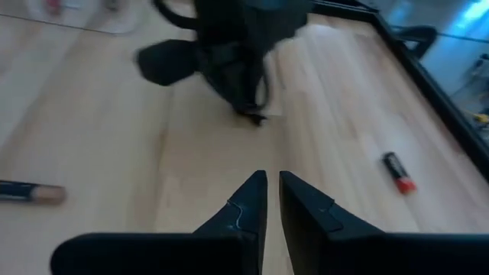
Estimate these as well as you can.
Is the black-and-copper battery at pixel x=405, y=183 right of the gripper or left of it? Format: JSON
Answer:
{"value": "right"}
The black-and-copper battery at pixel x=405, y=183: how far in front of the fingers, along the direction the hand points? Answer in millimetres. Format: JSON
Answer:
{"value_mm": 136}
